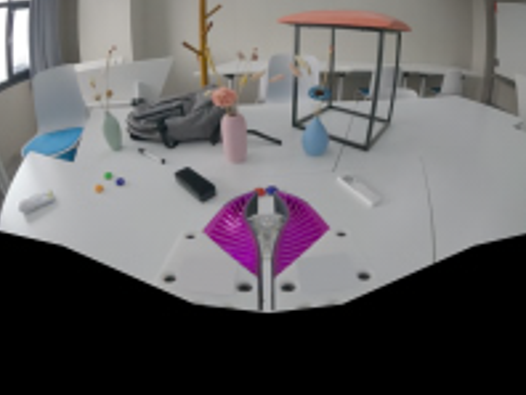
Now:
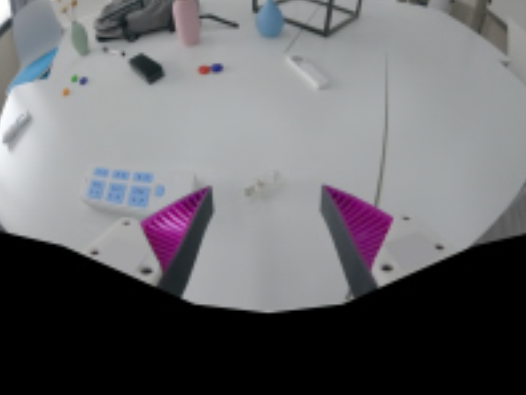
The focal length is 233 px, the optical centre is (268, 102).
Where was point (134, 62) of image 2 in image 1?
[180, 175]
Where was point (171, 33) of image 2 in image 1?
[213, 145]
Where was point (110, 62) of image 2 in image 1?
[148, 166]
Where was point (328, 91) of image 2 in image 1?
[380, 208]
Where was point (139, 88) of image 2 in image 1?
[188, 205]
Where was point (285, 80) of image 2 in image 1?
[340, 202]
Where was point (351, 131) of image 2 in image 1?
[406, 241]
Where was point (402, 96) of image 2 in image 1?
[442, 198]
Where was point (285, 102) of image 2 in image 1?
[344, 223]
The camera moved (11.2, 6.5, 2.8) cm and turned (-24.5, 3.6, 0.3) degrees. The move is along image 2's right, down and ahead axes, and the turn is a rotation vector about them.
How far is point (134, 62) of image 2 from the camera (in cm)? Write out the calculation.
In image 1: (180, 175)
Lens distortion: too large to triangulate
Depth: about 62.5 cm
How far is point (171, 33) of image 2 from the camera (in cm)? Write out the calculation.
In image 1: (213, 145)
Lens distortion: too large to triangulate
Depth: about 85.5 cm
